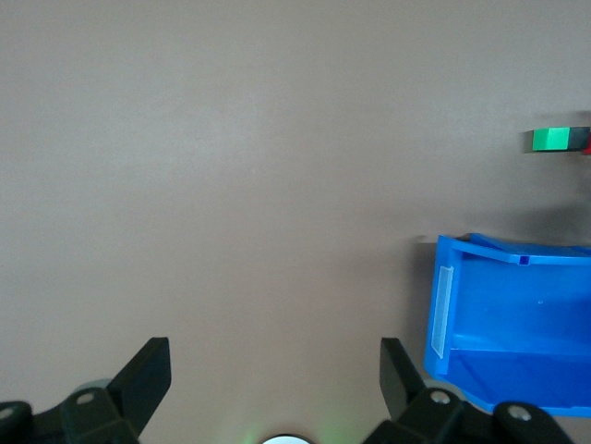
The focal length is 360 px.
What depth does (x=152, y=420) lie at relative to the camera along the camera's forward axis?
0.709 metres

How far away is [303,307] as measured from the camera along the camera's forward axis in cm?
65.8

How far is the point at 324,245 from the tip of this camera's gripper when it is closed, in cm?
47.7

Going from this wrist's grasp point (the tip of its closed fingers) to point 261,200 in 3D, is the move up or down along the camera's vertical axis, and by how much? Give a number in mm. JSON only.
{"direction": "up", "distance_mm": 107}

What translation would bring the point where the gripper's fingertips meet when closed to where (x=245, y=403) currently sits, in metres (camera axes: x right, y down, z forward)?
(-0.093, 0.285, 0.532)

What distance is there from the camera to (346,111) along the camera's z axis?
23.50 inches

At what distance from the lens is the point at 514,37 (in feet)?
1.865

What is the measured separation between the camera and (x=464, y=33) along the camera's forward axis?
0.570m

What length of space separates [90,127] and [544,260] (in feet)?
2.436

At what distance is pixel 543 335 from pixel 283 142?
58.8 cm

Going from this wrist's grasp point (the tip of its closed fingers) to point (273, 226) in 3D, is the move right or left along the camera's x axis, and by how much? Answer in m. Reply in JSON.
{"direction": "left", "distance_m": 0.033}

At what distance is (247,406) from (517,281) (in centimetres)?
55.8

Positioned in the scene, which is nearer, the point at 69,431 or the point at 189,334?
the point at 69,431

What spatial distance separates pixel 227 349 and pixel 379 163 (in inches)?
17.37

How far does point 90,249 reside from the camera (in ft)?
2.137

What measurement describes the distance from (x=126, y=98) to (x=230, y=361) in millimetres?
506

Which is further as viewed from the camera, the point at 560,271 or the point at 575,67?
the point at 560,271

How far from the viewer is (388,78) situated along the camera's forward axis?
1.920 ft

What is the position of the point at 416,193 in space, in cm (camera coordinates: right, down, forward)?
(20.4, -5.6, 61.8)

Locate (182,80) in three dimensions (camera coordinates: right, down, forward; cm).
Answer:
(-19.4, -24.2, 59.5)

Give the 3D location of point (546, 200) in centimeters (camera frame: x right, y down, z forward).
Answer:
(42.7, -4.4, 61.1)

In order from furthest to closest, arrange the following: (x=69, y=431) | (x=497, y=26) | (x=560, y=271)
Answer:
(x=560, y=271) > (x=497, y=26) > (x=69, y=431)

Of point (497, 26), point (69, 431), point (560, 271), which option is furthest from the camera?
point (560, 271)

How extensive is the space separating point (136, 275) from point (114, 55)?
381 millimetres

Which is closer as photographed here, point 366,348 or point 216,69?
point 216,69

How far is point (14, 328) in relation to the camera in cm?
68.3

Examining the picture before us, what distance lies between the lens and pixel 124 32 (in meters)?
0.584
